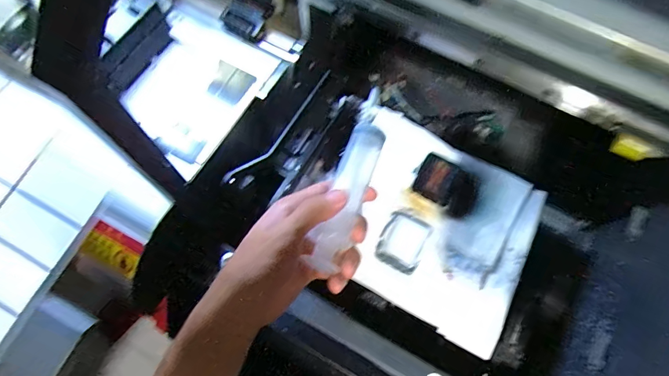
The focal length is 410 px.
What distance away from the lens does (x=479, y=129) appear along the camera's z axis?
573 mm

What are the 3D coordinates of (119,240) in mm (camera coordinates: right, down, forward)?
(-194, 48, 378)

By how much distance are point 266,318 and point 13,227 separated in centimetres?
45.0

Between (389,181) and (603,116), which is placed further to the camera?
(389,181)

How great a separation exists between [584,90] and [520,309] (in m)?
0.242

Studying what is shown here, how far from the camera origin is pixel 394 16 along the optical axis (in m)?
0.348

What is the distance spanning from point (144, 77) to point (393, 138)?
0.866ft

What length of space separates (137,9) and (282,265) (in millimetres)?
315

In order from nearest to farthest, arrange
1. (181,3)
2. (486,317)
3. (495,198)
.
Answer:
1. (486,317)
2. (495,198)
3. (181,3)

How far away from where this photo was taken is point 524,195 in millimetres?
411

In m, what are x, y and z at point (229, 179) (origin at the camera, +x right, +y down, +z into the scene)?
(-0.107, -0.009, 0.424)

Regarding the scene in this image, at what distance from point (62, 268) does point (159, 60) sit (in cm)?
22.6

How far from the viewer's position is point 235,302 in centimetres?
30.5

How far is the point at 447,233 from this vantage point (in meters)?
0.398

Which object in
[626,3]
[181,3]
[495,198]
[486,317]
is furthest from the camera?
[181,3]

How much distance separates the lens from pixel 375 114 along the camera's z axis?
43.2cm

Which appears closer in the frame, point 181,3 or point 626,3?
point 626,3

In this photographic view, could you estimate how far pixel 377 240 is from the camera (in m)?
0.388

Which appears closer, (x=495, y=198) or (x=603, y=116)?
(x=603, y=116)

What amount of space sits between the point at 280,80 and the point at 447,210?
221 mm

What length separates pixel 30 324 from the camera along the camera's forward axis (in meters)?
0.361

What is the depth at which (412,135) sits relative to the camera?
1.425ft

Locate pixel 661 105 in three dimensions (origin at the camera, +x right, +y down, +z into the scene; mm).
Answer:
(246, -62, 301)
